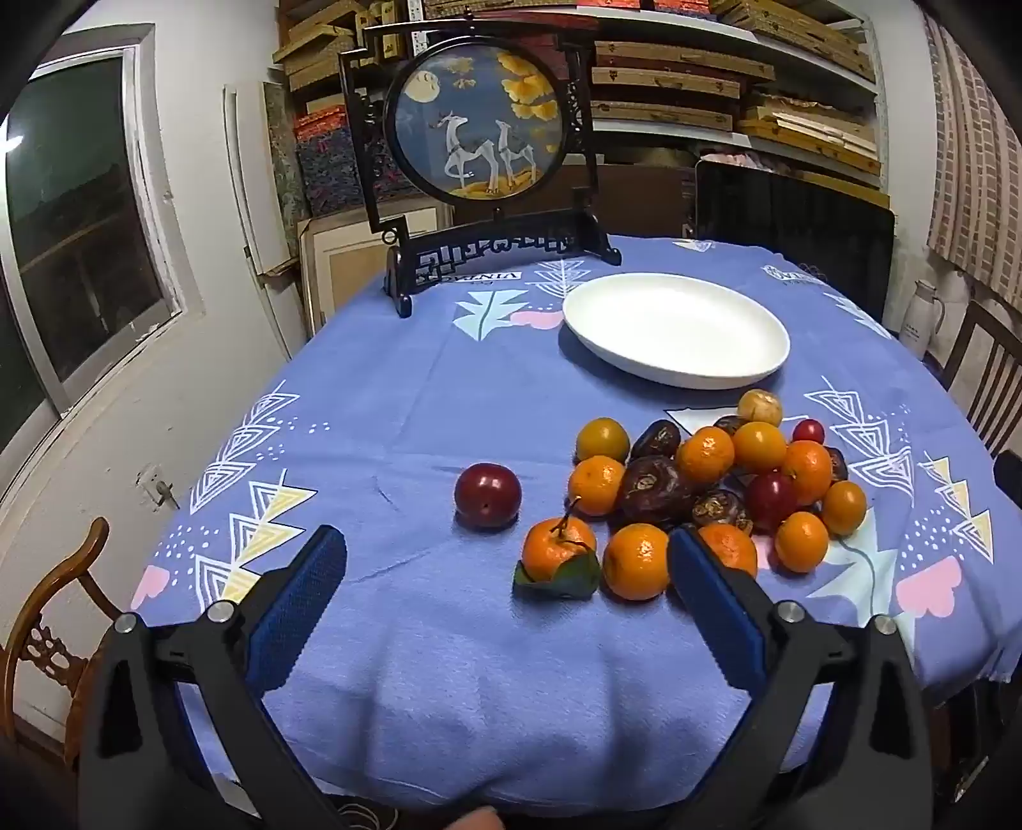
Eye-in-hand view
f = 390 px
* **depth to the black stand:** 19.1 inches.
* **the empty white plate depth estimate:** 16.7 inches.
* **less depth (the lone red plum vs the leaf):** The leaf.
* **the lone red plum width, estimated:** 1.6 inches.
